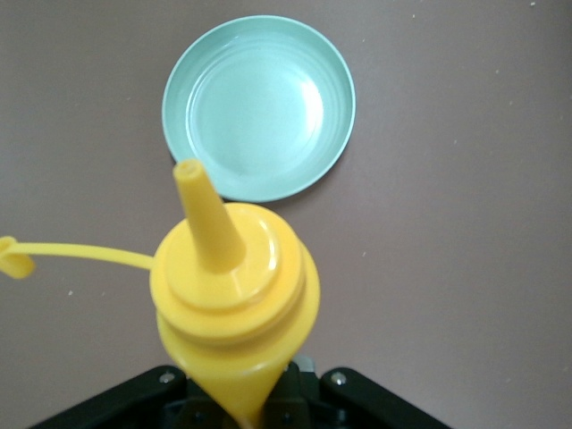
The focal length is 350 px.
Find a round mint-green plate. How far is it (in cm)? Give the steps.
Position in the image: (259, 100)
Edge pixels: (187, 51), (334, 162)
Size in pixels = √((334 - 187)² + (162 - 51)²) = 184 px
Physical size ≈ 19.7 cm
Distance from the camera = focal length × physical size / size in pixels = 350 × 19.7 / 184 = 37.5 cm
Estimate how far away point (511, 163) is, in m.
0.350
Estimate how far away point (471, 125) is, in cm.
35.8
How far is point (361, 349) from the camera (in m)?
0.340
